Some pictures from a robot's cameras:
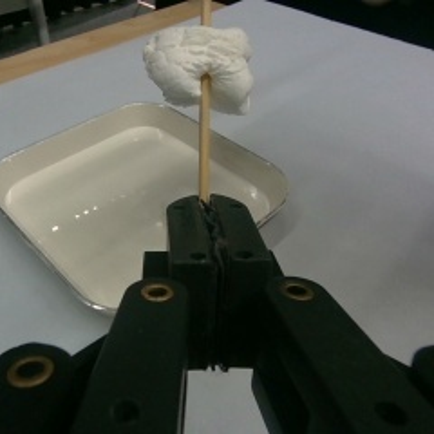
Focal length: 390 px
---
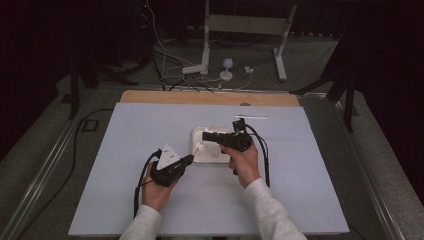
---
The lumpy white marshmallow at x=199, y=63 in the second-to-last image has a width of 4.4 centimetres.
